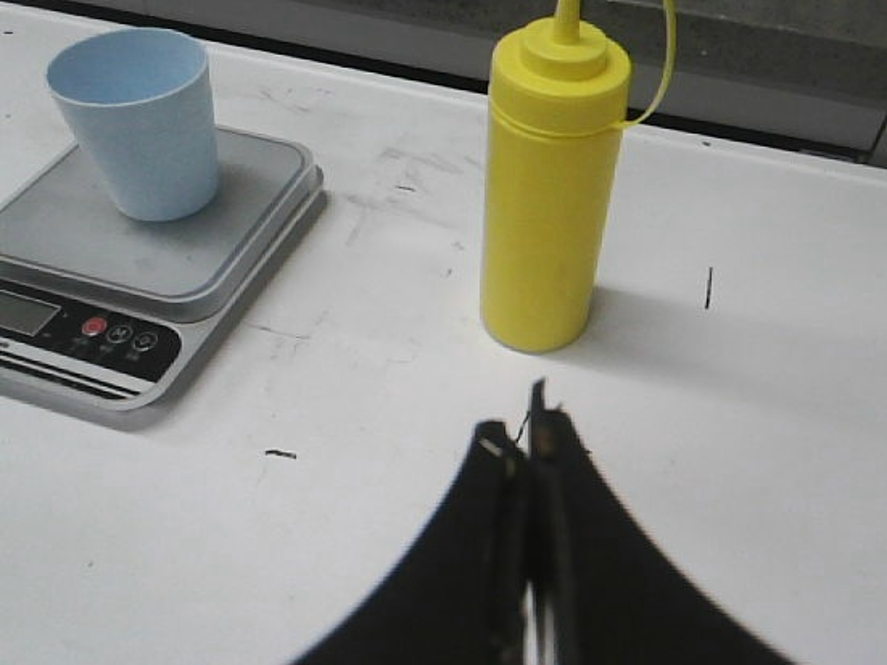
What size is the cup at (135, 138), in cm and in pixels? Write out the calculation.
True span ≈ 10.0 cm
Edge pixels: (123, 30), (144, 219)
Apparent span = √((144 - 123)² + (219 - 30)²) = 190 px
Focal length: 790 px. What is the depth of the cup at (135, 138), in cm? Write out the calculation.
Distance from the camera = focal length · true span / apparent span = 790 · 10.0 / 190 = 41.6 cm
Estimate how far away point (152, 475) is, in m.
0.368
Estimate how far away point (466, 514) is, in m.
0.085
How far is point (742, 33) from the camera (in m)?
0.536
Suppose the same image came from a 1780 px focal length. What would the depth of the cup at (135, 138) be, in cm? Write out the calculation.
Distance from the camera = focal length · true span / apparent span = 1780 · 10.0 / 190 = 93.7 cm
